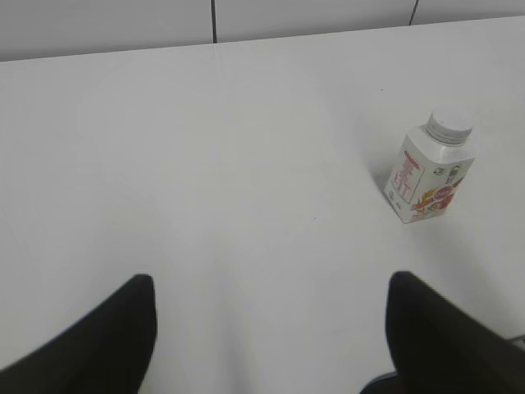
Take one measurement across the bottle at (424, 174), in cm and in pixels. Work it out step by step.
Real size: about 11.1 cm
Opposite edges: (401, 219), (458, 113)
Size in the image = sqrt((458 - 401)^2 + (219 - 113)^2) = 120 px
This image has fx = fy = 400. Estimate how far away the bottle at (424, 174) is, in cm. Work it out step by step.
Distance = focal length * real size / size in the image = 400 * 11.1 / 120 = 37.0 cm
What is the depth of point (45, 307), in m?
0.334
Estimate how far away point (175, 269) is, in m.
0.361
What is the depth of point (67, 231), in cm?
38.7
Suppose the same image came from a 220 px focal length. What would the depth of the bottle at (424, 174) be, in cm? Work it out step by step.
Distance = focal length * real size / size in the image = 220 * 11.1 / 120 = 20.4 cm
